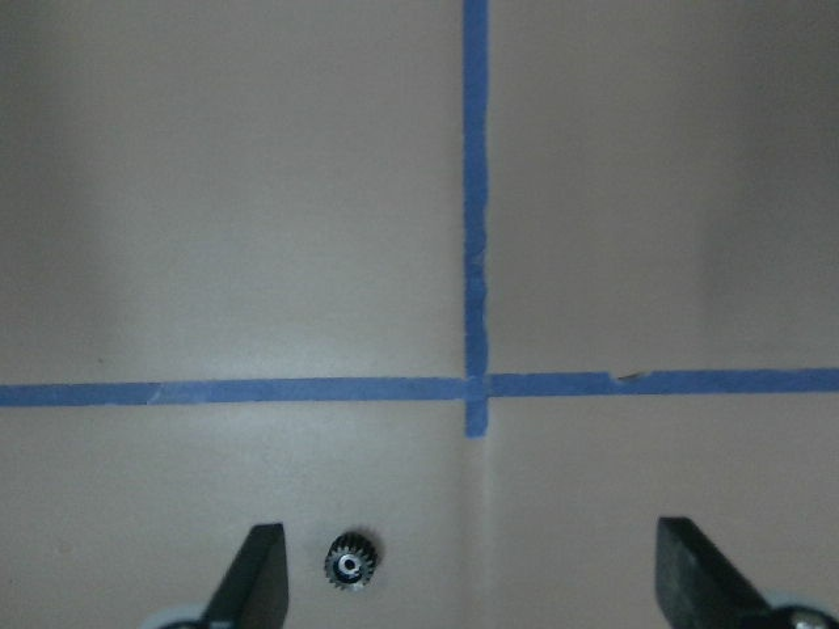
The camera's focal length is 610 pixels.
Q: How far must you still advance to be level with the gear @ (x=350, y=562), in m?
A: 0.100 meters
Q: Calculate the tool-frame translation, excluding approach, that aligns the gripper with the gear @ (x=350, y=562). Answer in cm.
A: Left by 4.3 centimeters, down by 6.2 centimeters
